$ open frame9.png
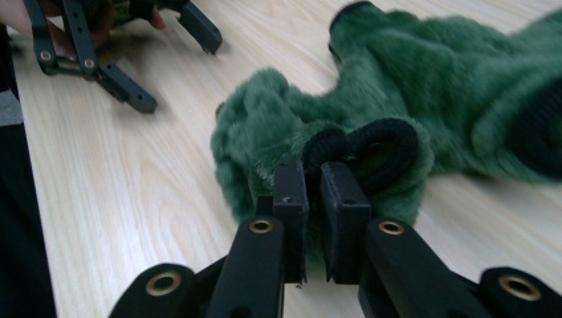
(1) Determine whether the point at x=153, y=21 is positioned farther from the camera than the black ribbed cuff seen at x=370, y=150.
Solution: yes
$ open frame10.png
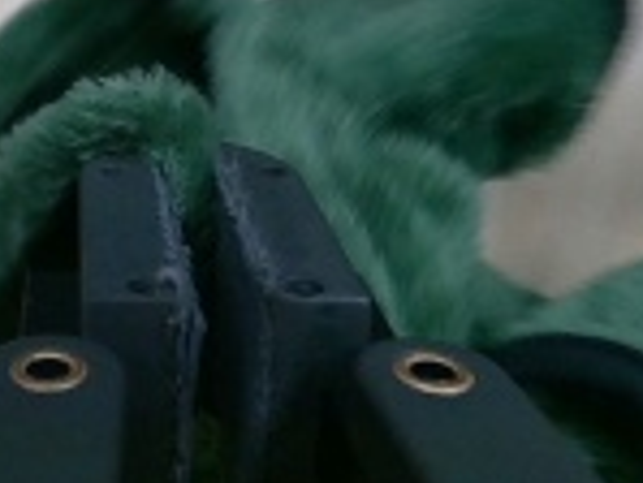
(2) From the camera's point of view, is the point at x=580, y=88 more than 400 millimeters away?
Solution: no
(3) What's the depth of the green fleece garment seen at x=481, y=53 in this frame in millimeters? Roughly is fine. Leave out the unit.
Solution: 174
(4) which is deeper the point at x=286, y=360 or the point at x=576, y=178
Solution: point at x=576, y=178
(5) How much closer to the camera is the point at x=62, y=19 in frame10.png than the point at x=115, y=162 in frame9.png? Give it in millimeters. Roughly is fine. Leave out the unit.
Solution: 43
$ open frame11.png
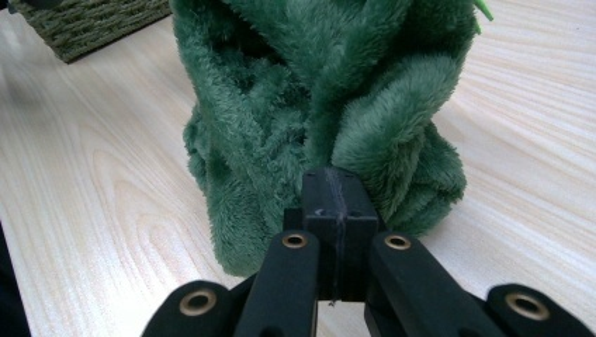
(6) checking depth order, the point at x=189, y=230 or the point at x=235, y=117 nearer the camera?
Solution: point at x=235, y=117
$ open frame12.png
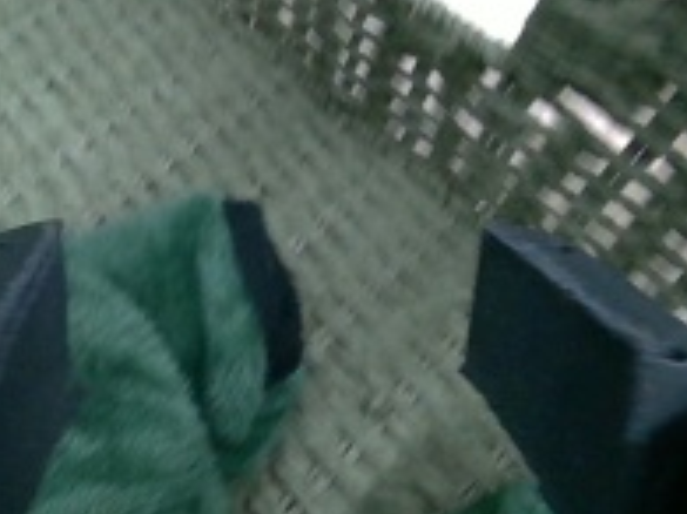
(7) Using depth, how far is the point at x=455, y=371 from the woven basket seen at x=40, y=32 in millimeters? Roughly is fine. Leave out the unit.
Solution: 172
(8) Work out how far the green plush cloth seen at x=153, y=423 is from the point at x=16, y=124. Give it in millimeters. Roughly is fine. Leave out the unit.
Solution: 129
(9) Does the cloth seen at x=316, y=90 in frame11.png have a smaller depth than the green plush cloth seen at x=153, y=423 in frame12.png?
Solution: yes
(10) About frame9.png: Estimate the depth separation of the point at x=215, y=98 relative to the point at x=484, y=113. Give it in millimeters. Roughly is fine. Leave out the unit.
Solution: 90
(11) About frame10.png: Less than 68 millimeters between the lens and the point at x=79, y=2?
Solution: no
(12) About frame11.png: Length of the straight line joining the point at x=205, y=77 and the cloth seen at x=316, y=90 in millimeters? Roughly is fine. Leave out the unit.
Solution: 46
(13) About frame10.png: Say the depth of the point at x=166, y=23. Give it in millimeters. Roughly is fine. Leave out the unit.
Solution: 164
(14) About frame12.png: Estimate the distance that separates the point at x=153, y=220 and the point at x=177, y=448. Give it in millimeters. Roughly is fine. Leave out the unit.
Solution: 55
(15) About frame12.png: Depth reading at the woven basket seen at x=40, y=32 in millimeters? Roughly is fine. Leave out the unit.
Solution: 244
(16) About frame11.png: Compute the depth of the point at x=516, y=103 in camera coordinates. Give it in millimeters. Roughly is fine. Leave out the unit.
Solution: 194
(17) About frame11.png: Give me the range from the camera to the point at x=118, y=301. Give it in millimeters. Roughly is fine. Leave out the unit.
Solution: 153
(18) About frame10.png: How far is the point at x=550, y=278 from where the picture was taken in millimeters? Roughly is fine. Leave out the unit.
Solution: 255
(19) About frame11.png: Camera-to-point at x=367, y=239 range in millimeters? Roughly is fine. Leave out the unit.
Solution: 74
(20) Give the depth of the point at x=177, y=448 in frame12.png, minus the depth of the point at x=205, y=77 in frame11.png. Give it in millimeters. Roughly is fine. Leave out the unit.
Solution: 28
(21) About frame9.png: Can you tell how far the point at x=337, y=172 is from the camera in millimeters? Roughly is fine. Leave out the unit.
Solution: 91
